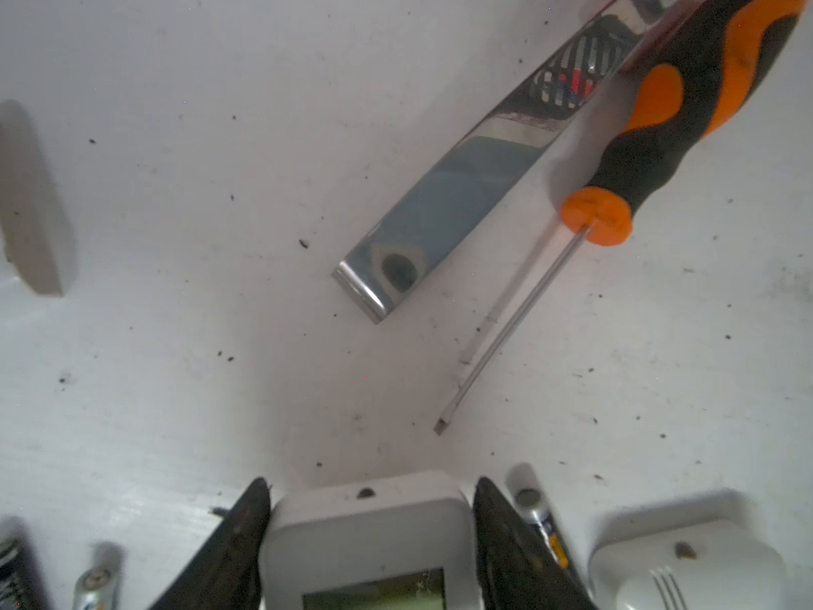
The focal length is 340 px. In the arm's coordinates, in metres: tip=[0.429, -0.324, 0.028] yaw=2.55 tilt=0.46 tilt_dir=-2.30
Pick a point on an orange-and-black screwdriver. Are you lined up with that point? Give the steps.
Orange-and-black screwdriver: at (715, 62)
Spot straight below the gripper: (366, 496)
Gap right in the image ≈ 0.091 m
Gap up in the image ≈ 0.108 m
Image right, in the arm's axes = (cos(yaw), sin(yaw)) = (cos(2.55), sin(2.55)) = (-0.830, 0.558)
Image up, in the arm's axes = (-sin(yaw), cos(yaw)) = (-0.558, -0.830)
Move = gap right * image right + gap up * image up = 0.091 * (-0.830, 0.558) + 0.108 * (-0.558, -0.830) = (-0.136, -0.039) m
Goal = tip + move = (0.429, -0.324) + (-0.136, -0.039) = (0.293, -0.363) m
Length of the move = sqrt((-0.136)^2 + (-0.039)^2) = 0.141 m
Lined up (within 0.02 m)? 0.141 >= 0.02, so no
